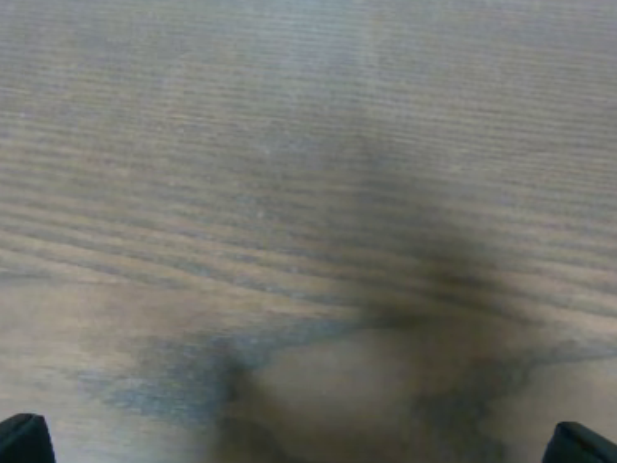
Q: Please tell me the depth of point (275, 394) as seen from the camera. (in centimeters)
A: 18.5
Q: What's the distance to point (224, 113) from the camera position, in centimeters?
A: 24.1
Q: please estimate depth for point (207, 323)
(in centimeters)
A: 19.6
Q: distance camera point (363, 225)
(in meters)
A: 0.216
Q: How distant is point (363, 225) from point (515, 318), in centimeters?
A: 6.7
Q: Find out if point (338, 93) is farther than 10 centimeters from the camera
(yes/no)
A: yes
